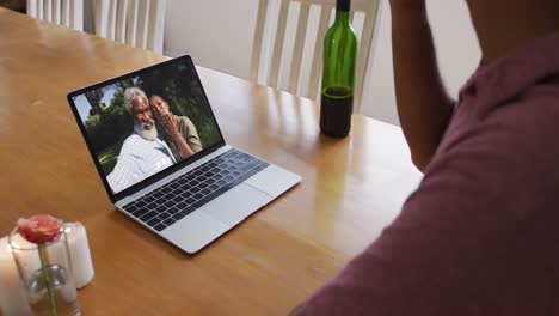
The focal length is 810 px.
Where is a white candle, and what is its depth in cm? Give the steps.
Pixel: (79, 254)
Edges: (74, 223), (84, 285)
Apparent size = sqrt((84 - 74)**2 + (285 - 223)**2) = 63 px
True size ~ 9.1 cm
Distance from the camera = focal length * true size / apparent size = 810 * 9.1 / 63 = 117.0 cm
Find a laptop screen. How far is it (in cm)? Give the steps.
Pixel: (146, 122)
Edges: (87, 143), (207, 101)
Apparent size = sqrt((207 - 87)**2 + (143 - 101)**2) = 127 px
True size ~ 21.5 cm
Distance from the camera = focal length * true size / apparent size = 810 * 21.5 / 127 = 137.1 cm
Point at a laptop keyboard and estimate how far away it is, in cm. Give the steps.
Pixel: (194, 189)
Edges: (135, 217), (257, 158)
Apparent size = sqrt((257 - 135)**2 + (217 - 158)**2) = 136 px
True size ~ 22.9 cm
Distance from the camera = focal length * true size / apparent size = 810 * 22.9 / 136 = 136.4 cm
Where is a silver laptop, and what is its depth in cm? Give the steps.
Pixel: (171, 155)
Edges: (92, 85), (245, 217)
Apparent size = sqrt((245 - 92)**2 + (217 - 85)**2) = 202 px
True size ~ 34.1 cm
Distance from the camera = focal length * true size / apparent size = 810 * 34.1 / 202 = 136.7 cm
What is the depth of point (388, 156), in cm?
149.6
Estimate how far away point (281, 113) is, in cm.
168.1
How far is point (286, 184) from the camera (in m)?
1.396
